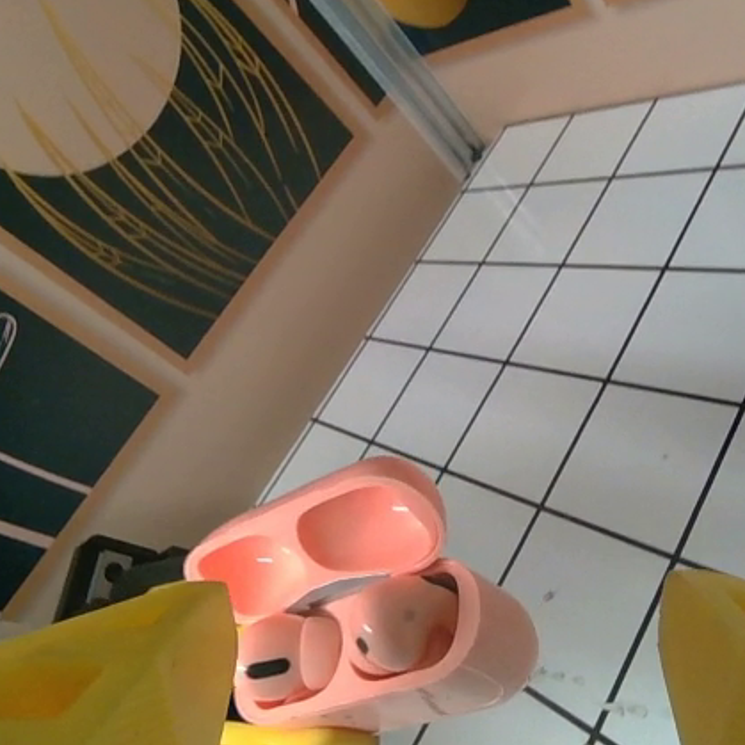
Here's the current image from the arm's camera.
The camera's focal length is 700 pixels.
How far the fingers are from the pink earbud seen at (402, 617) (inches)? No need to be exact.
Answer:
1 in
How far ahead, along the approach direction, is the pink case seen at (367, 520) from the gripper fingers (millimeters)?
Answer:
35 mm
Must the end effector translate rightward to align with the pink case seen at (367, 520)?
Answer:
No
